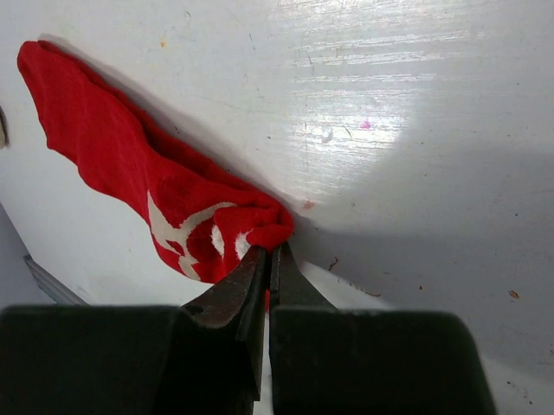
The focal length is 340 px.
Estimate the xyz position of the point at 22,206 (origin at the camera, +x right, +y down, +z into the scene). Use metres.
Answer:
(-0.351, 0.001, 0.452)

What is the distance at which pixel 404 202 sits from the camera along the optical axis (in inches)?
4.29

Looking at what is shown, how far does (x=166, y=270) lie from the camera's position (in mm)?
250

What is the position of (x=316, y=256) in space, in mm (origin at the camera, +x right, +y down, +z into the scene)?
(14, 22, 145)

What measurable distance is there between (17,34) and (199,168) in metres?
0.186

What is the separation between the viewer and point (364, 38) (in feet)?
0.309

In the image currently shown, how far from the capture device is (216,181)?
0.153 meters

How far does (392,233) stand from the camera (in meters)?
0.117

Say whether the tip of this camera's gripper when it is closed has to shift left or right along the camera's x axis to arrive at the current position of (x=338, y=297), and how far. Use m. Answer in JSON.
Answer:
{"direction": "right", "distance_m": 0.029}

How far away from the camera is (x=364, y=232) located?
0.124 meters

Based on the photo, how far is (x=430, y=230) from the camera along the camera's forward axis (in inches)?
4.24

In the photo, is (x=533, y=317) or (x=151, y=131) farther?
(x=151, y=131)

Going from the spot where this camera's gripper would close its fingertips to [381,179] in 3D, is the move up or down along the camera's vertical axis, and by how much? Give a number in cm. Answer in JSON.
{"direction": "up", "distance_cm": 2.7}

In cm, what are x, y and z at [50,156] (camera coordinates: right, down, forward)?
(-20.6, -4.3, 29.7)

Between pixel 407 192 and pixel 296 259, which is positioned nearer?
pixel 407 192

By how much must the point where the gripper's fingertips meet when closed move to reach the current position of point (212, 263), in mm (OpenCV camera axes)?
(-32, 11, 27)

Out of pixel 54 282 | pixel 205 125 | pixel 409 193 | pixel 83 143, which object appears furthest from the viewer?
pixel 54 282

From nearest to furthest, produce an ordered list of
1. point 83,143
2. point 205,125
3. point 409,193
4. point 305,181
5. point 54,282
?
point 409,193 < point 305,181 < point 205,125 < point 83,143 < point 54,282

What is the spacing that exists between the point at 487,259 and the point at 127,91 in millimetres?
179

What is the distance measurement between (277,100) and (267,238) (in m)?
0.052

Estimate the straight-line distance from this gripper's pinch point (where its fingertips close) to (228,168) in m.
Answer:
0.041

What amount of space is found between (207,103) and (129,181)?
0.271ft

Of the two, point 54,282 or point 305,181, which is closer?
point 305,181

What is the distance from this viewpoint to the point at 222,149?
0.152 meters

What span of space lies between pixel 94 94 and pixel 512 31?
186mm

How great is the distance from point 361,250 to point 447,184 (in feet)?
0.139

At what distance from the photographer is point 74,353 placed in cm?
3.1
